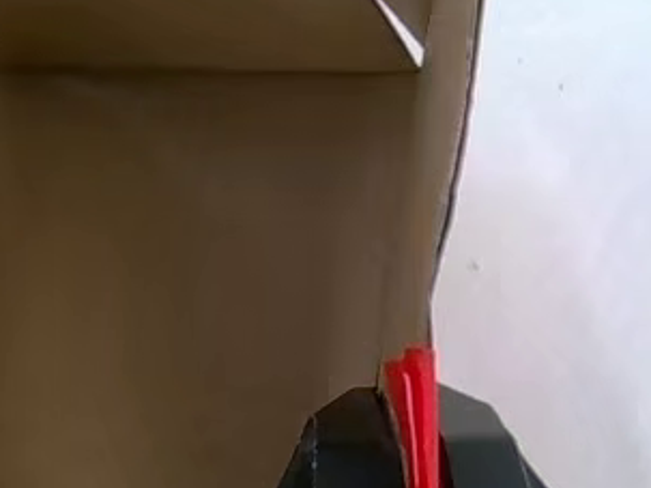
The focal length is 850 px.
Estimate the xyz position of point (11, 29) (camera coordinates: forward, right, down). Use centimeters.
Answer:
(15.2, -5.4, -3.7)

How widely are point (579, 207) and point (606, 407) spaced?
0.03 meters

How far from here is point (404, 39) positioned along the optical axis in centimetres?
13.8

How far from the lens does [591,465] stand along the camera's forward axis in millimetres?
127

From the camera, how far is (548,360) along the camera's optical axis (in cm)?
13.5

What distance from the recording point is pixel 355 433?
7.5 centimetres

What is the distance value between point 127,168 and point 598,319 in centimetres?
8.3

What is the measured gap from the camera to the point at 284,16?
137 mm

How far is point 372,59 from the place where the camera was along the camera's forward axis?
14.2 centimetres

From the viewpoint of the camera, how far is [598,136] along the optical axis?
14.7 centimetres

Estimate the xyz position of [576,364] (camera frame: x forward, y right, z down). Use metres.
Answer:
(0.134, 0.040, 0.019)

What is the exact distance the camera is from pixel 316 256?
13.5 cm

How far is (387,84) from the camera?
143 mm

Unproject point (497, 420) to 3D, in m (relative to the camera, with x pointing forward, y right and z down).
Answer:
(0.076, 0.016, 0.016)

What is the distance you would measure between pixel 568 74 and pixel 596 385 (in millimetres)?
56
